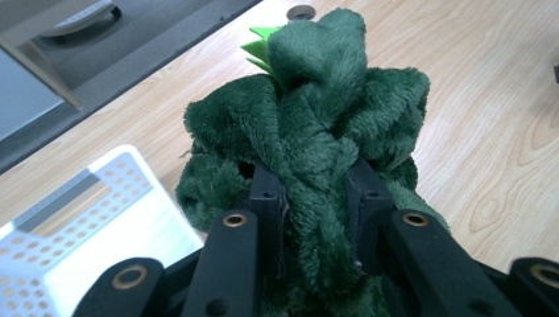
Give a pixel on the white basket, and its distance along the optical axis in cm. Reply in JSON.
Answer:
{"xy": [79, 225], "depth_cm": 30.3}

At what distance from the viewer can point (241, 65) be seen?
0.43 meters

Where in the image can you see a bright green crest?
(261, 46)

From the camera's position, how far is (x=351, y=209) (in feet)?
0.27

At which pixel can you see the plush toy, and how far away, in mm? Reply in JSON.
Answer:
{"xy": [317, 145], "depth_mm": 86}

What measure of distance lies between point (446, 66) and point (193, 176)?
391 mm

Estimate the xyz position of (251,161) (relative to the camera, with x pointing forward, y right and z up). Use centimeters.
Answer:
(9.8, -0.9, -0.1)

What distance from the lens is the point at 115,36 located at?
1.50m

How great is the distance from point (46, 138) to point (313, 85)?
1495 millimetres

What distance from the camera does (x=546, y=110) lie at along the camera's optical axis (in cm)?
32.6

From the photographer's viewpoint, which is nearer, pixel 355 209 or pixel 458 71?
pixel 355 209

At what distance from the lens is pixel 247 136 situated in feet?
0.31

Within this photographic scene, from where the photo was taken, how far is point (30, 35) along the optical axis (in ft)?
3.41

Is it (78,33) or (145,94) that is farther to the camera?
(78,33)

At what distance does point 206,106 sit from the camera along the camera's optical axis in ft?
0.35

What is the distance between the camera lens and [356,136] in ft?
0.29

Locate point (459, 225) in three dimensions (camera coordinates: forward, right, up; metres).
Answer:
(0.277, 0.177, -0.066)

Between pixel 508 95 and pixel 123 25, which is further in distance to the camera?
pixel 123 25

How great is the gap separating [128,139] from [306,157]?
374 millimetres

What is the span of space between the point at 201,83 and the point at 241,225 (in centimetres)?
39.2
